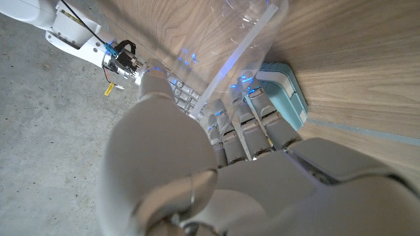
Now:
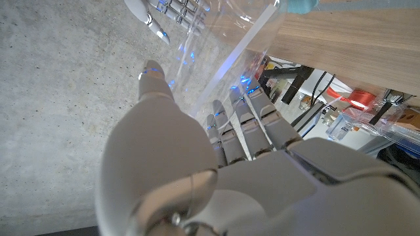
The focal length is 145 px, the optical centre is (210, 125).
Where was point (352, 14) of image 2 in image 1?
[337, 131]
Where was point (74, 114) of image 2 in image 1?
[70, 186]
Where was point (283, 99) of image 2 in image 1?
hidden
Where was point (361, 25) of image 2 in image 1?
[348, 139]
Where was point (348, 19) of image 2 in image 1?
[334, 133]
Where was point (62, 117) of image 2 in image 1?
[57, 189]
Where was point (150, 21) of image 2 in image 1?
hidden
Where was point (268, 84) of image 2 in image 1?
hidden
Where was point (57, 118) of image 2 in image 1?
[52, 190]
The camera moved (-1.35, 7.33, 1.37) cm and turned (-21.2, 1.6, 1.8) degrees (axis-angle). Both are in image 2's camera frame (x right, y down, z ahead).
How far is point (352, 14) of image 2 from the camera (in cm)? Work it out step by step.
In image 1: (337, 131)
Lens distortion: small, but non-square pixels can throw off triangulation
Depth by eye ≈ 23.7 cm
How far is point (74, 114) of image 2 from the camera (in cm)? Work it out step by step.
In image 1: (70, 186)
Lens distortion: small, but non-square pixels can throw off triangulation
Depth by eye ≈ 72.5 cm
